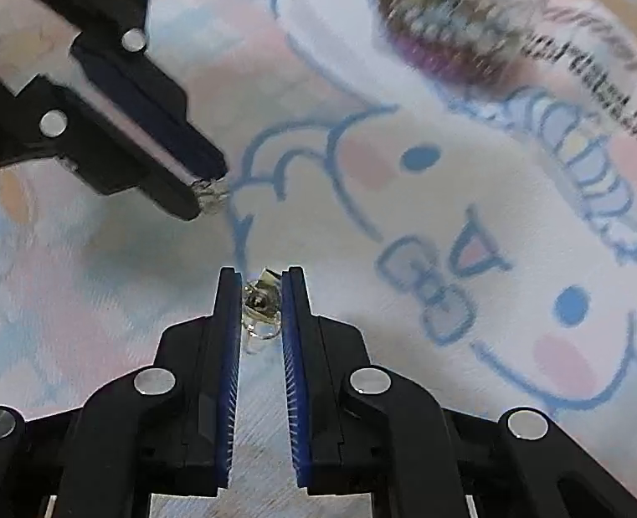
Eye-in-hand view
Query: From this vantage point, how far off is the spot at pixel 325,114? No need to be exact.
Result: The depth is 0.22 meters.
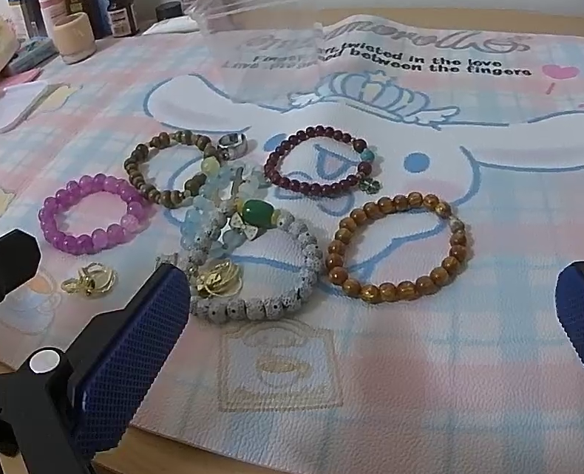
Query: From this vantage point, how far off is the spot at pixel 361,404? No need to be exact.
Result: The depth is 0.15 meters.
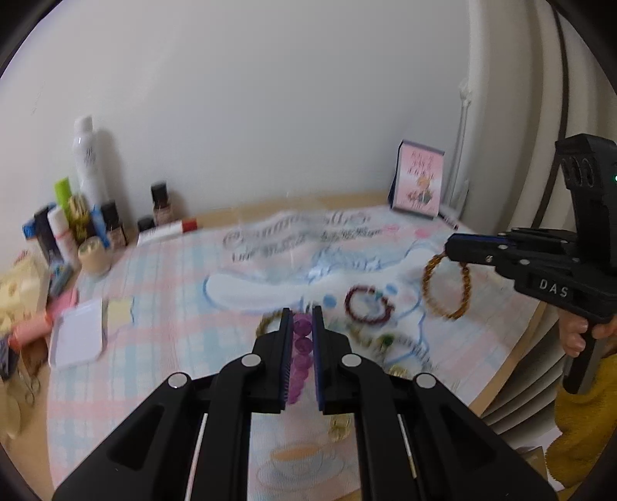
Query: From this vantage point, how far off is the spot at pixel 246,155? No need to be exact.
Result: The depth is 0.42 meters.
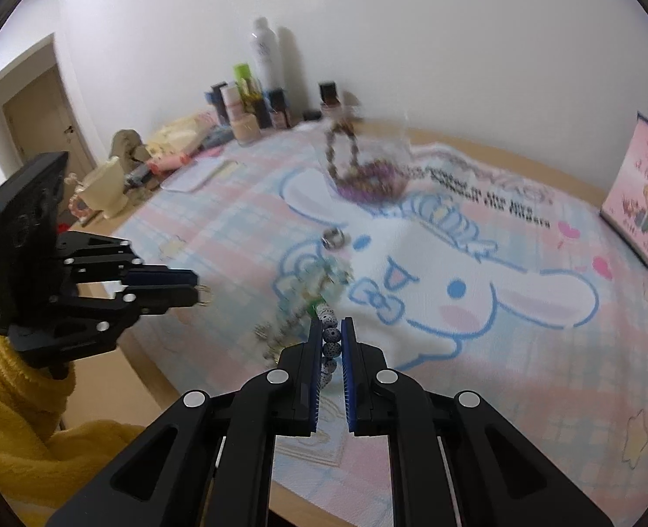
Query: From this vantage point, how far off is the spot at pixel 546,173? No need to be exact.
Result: The depth is 0.28 meters.
